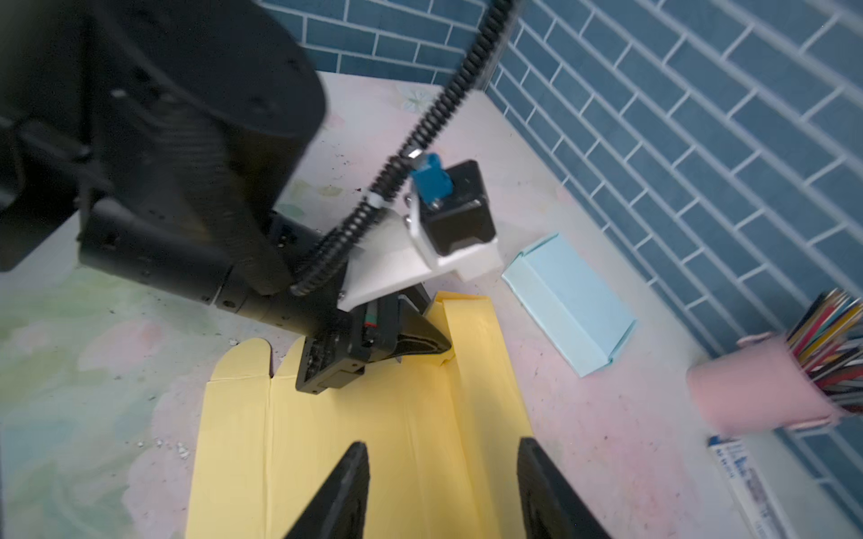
[request] right shift needed to reach the light-blue box at (585,320)? True or false?
[reply] True
[request] Going 6.4 cm along the direction the fingers point: short of the yellow paper box at (436,412) still? True or false?
[reply] True
[request] if the hand moves 54 cm straight ahead, does it still fall short of the light-blue box at (585,320)
True or false?
[reply] False
